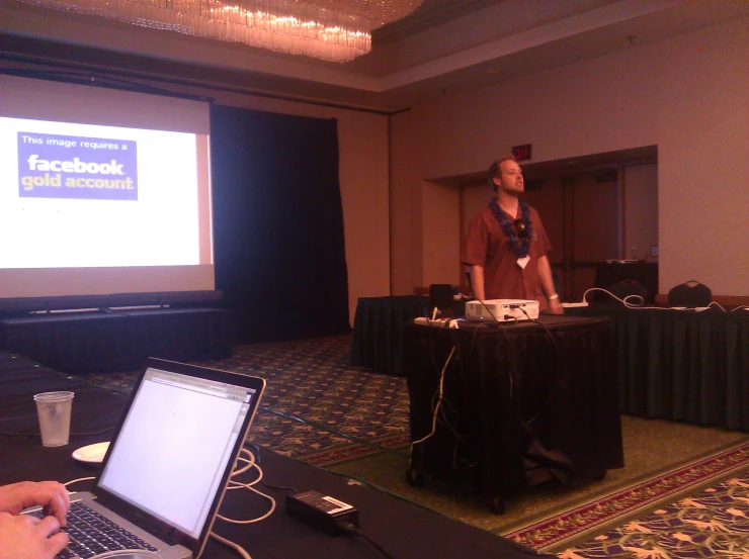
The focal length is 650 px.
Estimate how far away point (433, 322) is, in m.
2.492
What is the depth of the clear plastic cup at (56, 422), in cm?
138.6
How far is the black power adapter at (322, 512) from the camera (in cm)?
90.6
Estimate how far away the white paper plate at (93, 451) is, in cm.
125.7
